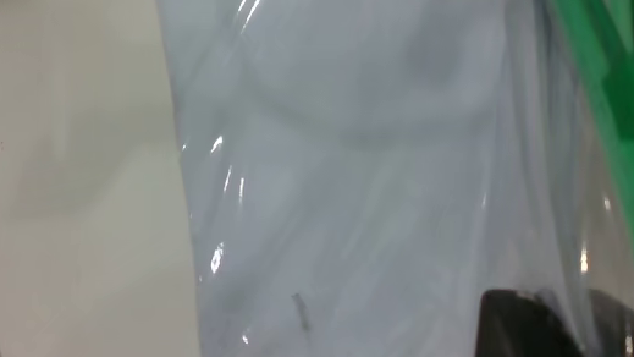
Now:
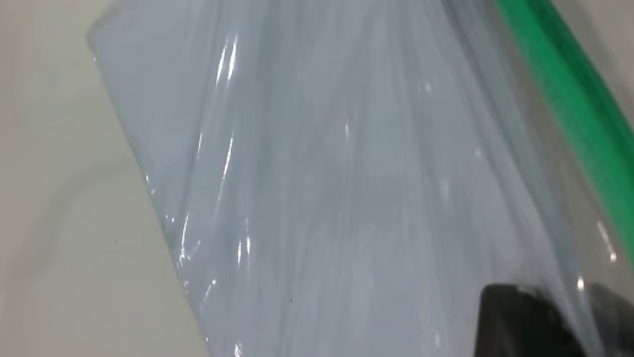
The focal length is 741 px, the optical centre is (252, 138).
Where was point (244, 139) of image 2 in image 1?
[356, 94]
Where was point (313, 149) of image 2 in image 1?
[442, 119]
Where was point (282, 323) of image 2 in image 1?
[384, 311]
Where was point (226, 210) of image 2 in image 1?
[326, 173]
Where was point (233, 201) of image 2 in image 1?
[336, 163]
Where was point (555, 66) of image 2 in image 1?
out of view
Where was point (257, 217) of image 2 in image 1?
[363, 185]
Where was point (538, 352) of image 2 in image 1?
on the gripper
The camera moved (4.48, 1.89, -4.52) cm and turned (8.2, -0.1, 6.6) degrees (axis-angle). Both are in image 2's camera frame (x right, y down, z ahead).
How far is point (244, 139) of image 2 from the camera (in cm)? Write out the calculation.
Same point in image 1: (356, 94)
Lens distortion: small
Without the rotation = (356, 94) rotated by (-8.2, 0.1, -6.6) degrees = (358, 188)
Disparity in x = 358 − 244 = 114 px
Pixels from centre = 358 − 252 = 106 px
Depth = (focal length × move right − pixels from centre × move ahead) / disparity = (741 × 4.48 − 106 × (-4.52)) / 114 = (3319.68 − (-479.12)) / 114 = 3798.8 / 114 = 33.3 cm
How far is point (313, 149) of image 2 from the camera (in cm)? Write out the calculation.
Same point in image 1: (442, 119)
Lens distortion: small
Without the rotation = (442, 119) rotated by (-8.2, 0.1, -6.6) degrees = (447, 203)
Disparity in x = 447 − 313 = 134 px
Pixels from centre = 447 − 252 = 195 px
Depth = (focal length × move right − pixels from centre × move ahead) / disparity = (741 × 4.48 − 195 × (-4.52)) / 134 = (3319.68 − (-881.4)) / 134 = 4201.08 / 134 = 31.4 cm
